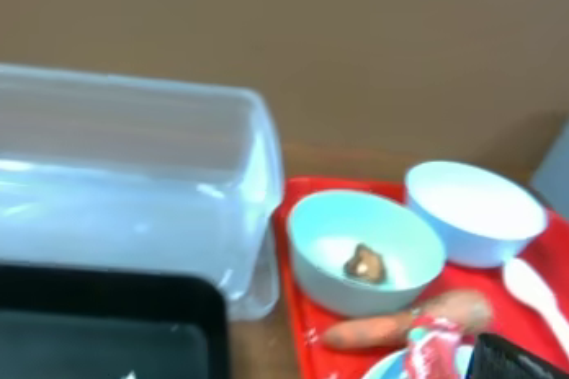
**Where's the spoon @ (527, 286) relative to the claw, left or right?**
It's right for the spoon @ (527, 286).

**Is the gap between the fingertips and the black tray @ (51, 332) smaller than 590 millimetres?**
yes

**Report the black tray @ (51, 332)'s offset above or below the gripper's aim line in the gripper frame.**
You'd move 181 millimetres down.

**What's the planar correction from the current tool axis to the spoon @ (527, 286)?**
Move 260 millimetres right and 204 millimetres down.

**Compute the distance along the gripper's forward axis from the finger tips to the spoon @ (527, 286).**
Around 281 millimetres to go.

